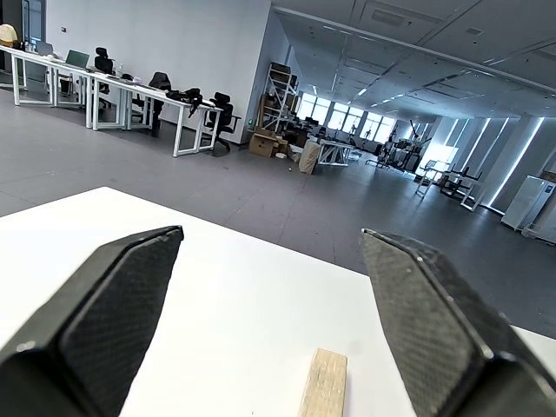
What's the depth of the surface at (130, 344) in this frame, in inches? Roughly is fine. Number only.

3

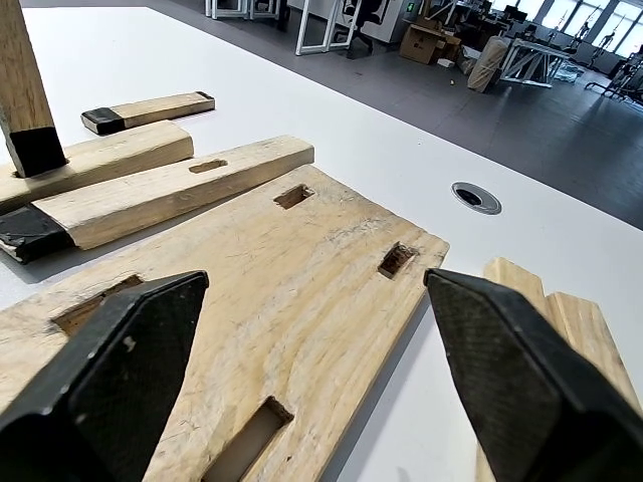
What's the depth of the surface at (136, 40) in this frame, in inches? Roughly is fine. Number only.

17

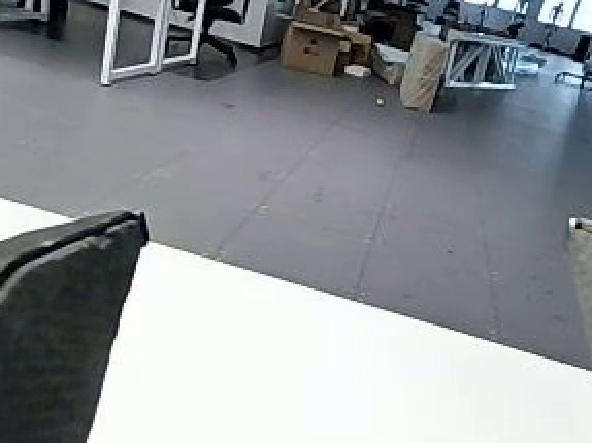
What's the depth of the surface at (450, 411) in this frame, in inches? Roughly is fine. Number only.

16

